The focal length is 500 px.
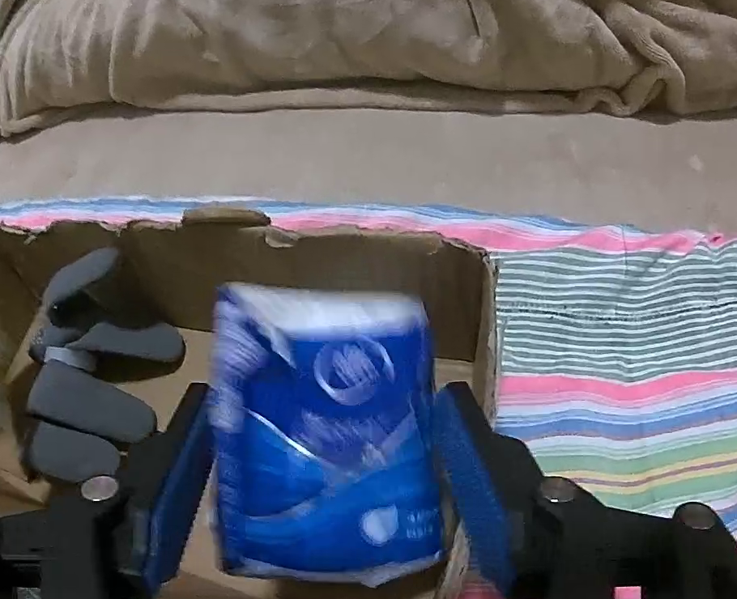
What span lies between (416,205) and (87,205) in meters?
0.22

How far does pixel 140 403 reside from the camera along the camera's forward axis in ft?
0.67

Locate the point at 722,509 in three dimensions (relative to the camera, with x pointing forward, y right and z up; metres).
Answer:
(0.138, 0.131, -0.079)

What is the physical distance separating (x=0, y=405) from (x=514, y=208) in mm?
292

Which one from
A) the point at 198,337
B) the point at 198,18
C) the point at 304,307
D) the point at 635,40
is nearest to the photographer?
the point at 304,307

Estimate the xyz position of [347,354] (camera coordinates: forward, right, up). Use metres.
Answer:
(0.129, -0.005, -0.014)

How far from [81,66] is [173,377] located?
35.2 centimetres

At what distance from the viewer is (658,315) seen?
206 mm

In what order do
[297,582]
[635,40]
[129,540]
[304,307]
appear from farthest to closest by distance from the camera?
[635,40], [297,582], [304,307], [129,540]

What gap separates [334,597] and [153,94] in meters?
0.42

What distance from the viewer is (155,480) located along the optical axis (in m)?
0.08

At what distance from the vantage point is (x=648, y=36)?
0.894ft

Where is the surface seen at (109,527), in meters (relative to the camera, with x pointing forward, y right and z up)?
(0.069, -0.042, -0.039)

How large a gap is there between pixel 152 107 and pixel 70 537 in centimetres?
43.7

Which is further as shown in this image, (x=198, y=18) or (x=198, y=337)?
(x=198, y=18)

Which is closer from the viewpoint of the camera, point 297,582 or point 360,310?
point 360,310

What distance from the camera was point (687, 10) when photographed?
259 mm

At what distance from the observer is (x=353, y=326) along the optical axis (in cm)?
13.0

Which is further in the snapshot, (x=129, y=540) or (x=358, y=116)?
(x=358, y=116)

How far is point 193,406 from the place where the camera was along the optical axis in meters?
0.10

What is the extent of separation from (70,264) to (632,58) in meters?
0.38

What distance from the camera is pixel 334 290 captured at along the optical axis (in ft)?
0.59

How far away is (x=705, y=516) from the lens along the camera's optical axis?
68 millimetres
